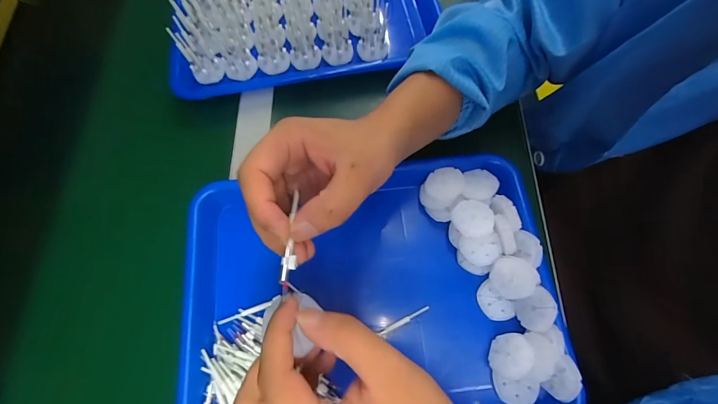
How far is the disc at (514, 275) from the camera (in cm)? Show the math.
Endpoints: (488, 277), (539, 277)
Physical span ≈ 4.6 cm
Span in pixels = 539 − 488 = 51 px
Focal length ≈ 340 px
Distance = focal length × physical span / span in pixels = 340 × 4.6 / 51 = 30.7 cm
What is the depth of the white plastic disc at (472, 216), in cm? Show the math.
Endpoints: (450, 217), (494, 217)
Physical span ≈ 4.1 cm
Span in pixels = 494 − 450 = 44 px
Distance = focal length × physical span / span in pixels = 340 × 4.1 / 44 = 31.7 cm
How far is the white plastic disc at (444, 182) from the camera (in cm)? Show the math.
Endpoints: (423, 184), (464, 184)
Physical span ≈ 4.1 cm
Span in pixels = 464 − 423 = 41 px
Distance = focal length × physical span / span in pixels = 340 × 4.1 / 41 = 34.0 cm
